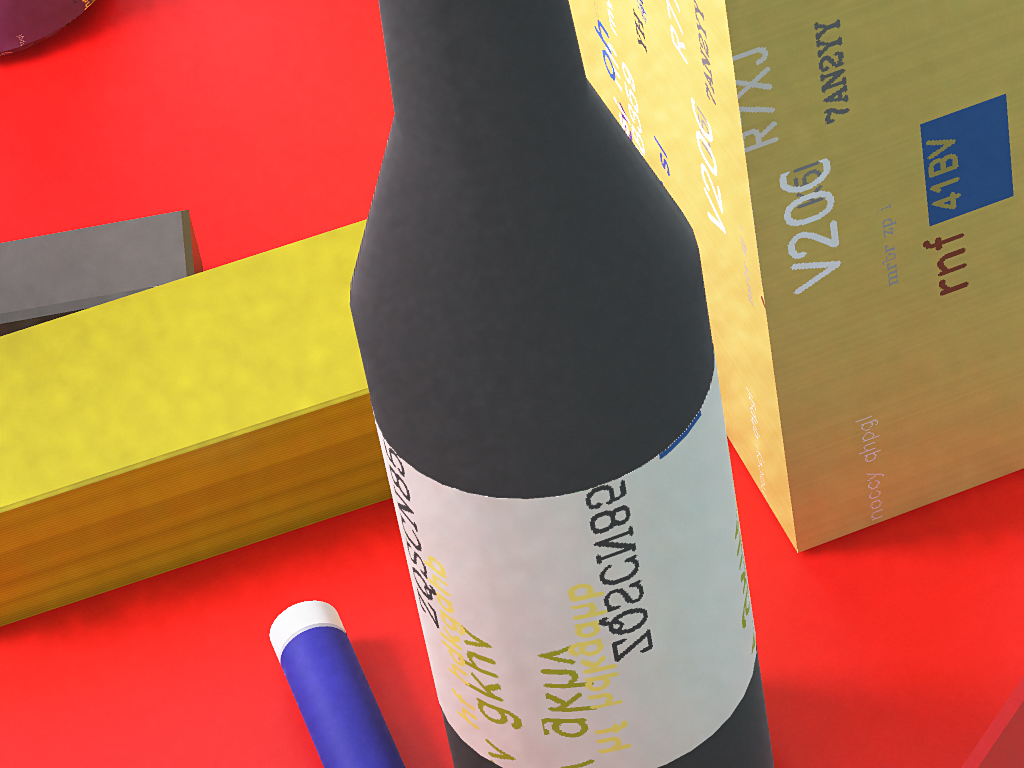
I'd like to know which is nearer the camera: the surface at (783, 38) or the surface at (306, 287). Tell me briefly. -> the surface at (783, 38)
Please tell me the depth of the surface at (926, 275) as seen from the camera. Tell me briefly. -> Roughly 82.6 centimeters.
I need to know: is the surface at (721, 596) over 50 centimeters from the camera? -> Yes.
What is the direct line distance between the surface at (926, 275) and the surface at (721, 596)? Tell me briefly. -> 9.4 centimeters
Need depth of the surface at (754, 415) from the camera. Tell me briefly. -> Around 85.8 centimeters.
